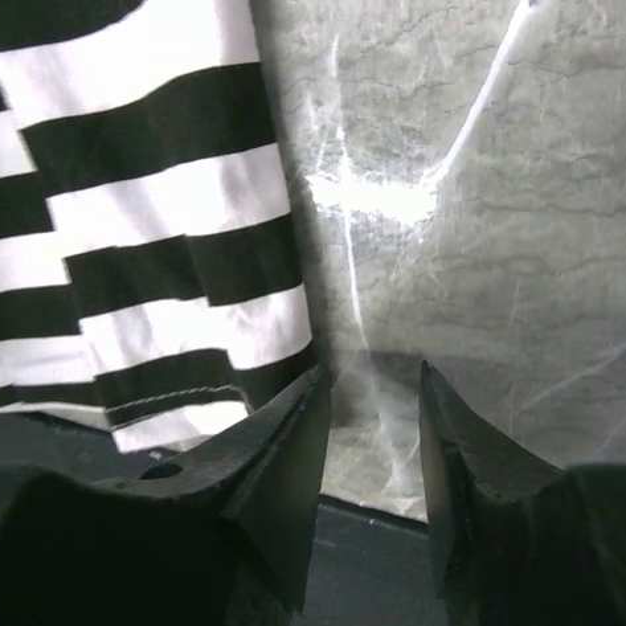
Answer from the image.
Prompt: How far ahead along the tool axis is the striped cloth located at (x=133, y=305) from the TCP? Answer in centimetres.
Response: 2.6 cm

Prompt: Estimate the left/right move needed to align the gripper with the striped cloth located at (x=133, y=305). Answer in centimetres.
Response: 7.7 cm to the left

